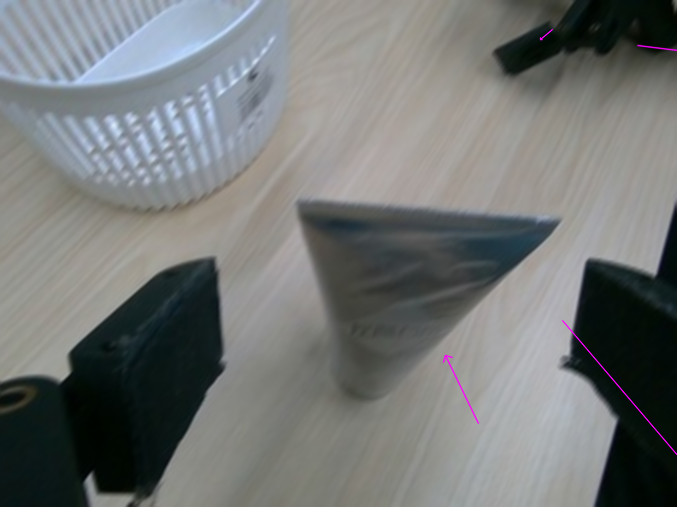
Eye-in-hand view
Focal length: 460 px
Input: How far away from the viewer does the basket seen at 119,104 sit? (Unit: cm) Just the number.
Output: 18.5
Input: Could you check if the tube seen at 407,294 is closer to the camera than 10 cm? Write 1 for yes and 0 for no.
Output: 0
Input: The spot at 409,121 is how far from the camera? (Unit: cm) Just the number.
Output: 30.7
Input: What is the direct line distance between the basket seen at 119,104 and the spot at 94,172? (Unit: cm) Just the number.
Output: 5.6
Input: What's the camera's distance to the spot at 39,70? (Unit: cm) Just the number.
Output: 24.5
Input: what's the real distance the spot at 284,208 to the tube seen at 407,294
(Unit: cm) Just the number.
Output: 15.9
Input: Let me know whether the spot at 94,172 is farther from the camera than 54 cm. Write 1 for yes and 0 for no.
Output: 0
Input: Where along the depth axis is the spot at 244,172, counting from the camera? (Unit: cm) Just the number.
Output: 28.2
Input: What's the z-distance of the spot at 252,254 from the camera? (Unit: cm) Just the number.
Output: 25.8
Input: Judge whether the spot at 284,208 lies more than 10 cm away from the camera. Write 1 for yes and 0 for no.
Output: 1
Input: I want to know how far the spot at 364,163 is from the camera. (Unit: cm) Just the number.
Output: 29.0
